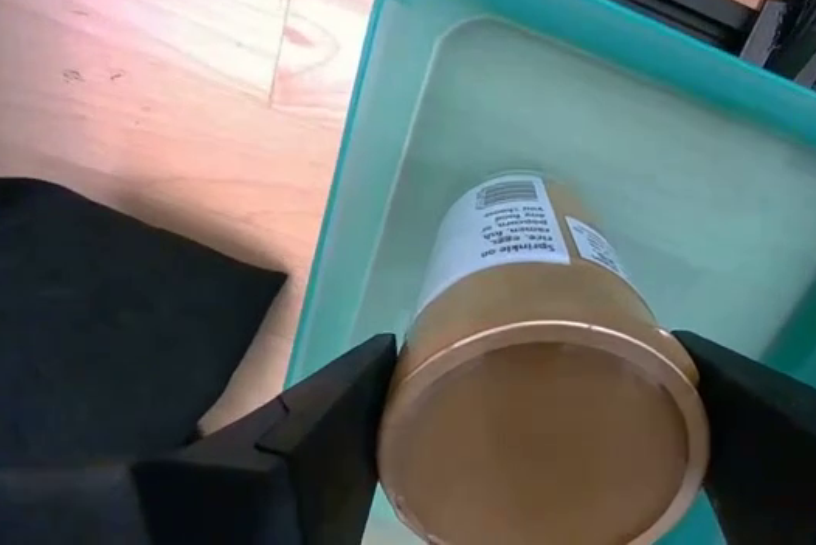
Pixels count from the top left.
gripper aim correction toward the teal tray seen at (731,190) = Right 0.082 metres, up 0.017 metres.
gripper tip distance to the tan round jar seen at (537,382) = 0.021 metres.
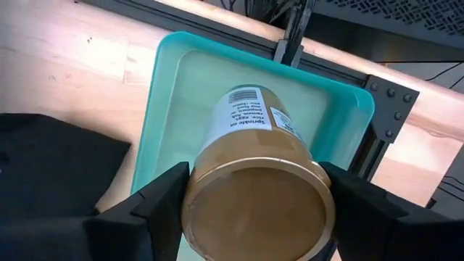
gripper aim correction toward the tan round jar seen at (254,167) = Left 0.003 metres, up 0.016 metres.
